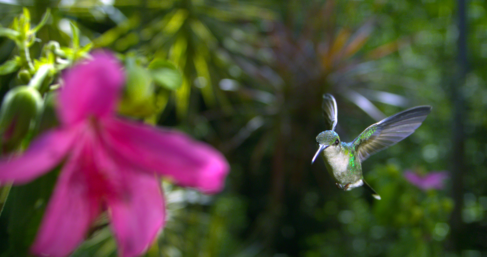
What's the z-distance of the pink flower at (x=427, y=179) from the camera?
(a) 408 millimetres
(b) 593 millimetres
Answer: (b) 593 millimetres
